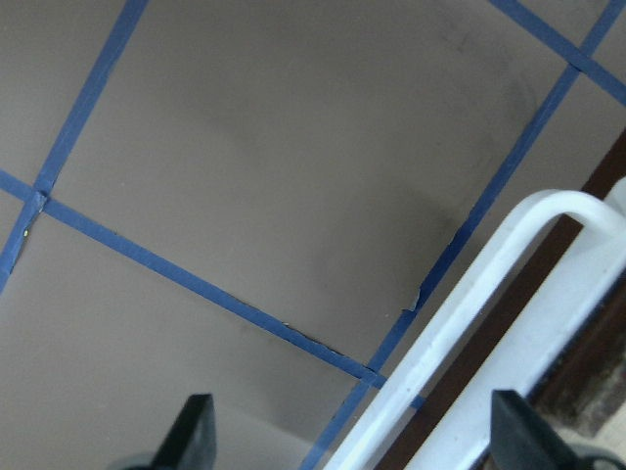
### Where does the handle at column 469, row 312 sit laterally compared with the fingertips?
4.1 cm right or so.

